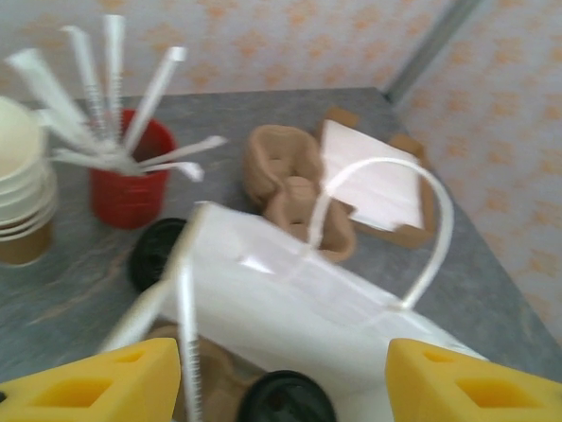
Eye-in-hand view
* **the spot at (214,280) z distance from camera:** 29.3 centimeters
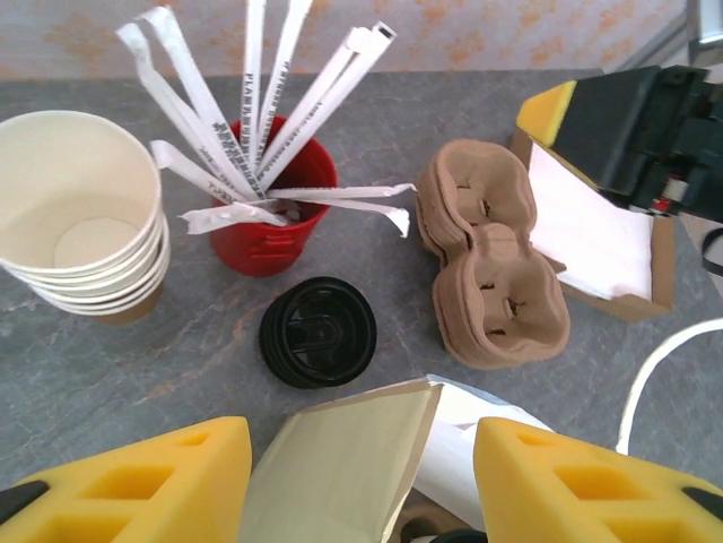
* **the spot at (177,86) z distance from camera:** 45.9 centimeters
